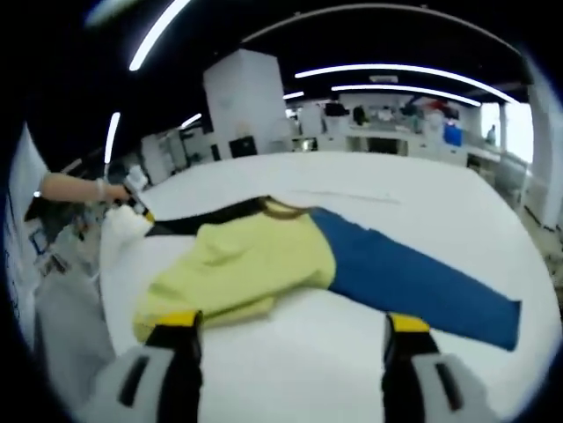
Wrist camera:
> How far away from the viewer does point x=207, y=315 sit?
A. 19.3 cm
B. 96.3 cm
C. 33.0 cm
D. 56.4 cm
A. 19.3 cm
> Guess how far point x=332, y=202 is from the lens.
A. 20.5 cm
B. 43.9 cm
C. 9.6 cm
B. 43.9 cm
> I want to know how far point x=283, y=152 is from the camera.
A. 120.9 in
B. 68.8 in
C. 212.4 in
A. 120.9 in
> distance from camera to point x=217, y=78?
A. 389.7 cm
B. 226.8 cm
B. 226.8 cm
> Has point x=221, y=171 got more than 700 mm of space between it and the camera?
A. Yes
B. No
A. Yes
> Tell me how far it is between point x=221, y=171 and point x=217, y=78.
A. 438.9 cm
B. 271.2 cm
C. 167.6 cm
B. 271.2 cm
